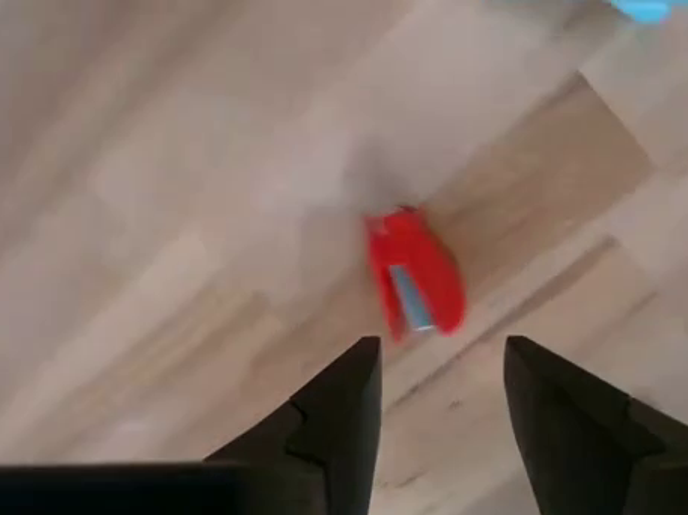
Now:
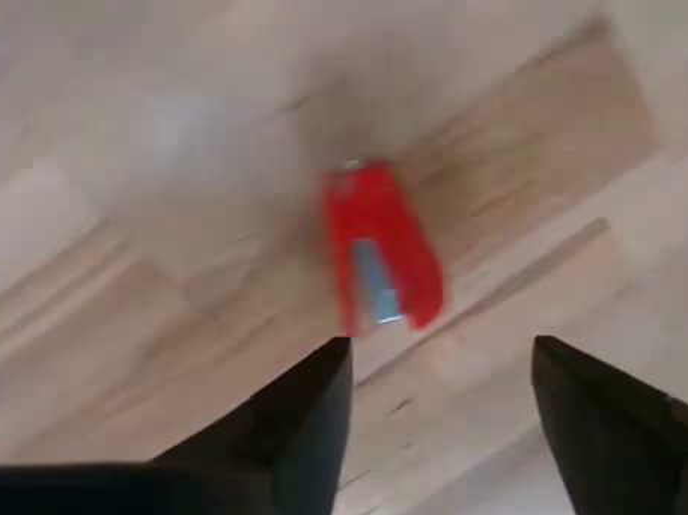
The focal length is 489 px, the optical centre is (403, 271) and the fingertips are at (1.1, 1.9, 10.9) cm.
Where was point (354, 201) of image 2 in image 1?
[390, 237]
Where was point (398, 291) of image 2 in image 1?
[427, 304]
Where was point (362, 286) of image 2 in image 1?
[400, 302]
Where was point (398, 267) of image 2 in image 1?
[424, 284]
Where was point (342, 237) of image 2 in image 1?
[382, 264]
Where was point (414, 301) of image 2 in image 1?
[441, 312]
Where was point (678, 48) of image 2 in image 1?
[654, 87]
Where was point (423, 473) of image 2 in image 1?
[477, 472]
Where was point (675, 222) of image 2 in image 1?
[684, 232]
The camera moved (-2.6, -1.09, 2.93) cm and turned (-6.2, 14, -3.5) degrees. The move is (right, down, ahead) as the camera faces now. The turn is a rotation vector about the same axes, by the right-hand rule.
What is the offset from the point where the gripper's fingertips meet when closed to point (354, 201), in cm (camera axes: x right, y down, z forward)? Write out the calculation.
Same point in image 1: (390, 237)
Lens distortion: small
With the camera's turn undone = (390, 237) rotated by (6.2, -14, 3.5) degrees = (270, 176)
Parallax in x = 270 - 354 = -84 px
Pixels from centre = 270 - 403 = -133 px
Depth = (focal length * move right - pixels from centre * move ahead) / parallax = (489 * (-2.6) - (-133) * 2.93) / (-84) = (-1271.4 - (-389.69)) / (-84) = -881.71 / (-84) = 10.5 cm
Right of the camera = (x - centre x) * depth / focal length = (354 - 403) * 10.5 / 489 = -1.1 cm
Down from the camera = (y - centre y) * depth / focal length = (201 - 271) * 10.5 / 489 = -1.5 cm
Offset = (right, down, depth) - fingertips = (-1.1, -1.5, 10.5) - (1.1, 1.9, 10.9) = (-2.2, -3.4, -0.4) cm
If I closed now, would that point be between the fingertips? no
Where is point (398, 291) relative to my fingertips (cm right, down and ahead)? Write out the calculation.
Same point in image 1: (427, 304)
Lens distortion: small
With the camera's turn undone = (427, 304) rotated by (6.2, -14, 3.5) degrees = (306, 249)
Parallax in x = 306 - 398 = -92 px
Pixels from centre = 306 - 403 = -97 px
Depth = (focal length * move right - pixels from centre * move ahead) / parallax = (489 * (-2.6) - (-97) * 2.93) / (-92) = (-1271.4 - (-284.21)) / (-92) = -987.19 / (-92) = 10.7 cm
Right of the camera = (x - centre x) * depth / focal length = (398 - 403) * 10.7 / 489 = -0.1 cm
Down from the camera = (y - centre y) * depth / focal length = (291 - 271) * 10.7 / 489 = 0.4 cm
Offset = (right, down, depth) - fingertips = (-0.1, 0.4, 10.7) - (1.1, 1.9, 10.9) = (-1.2, -1.5, -0.2) cm
If I closed now, would that point be between the fingertips? maybe
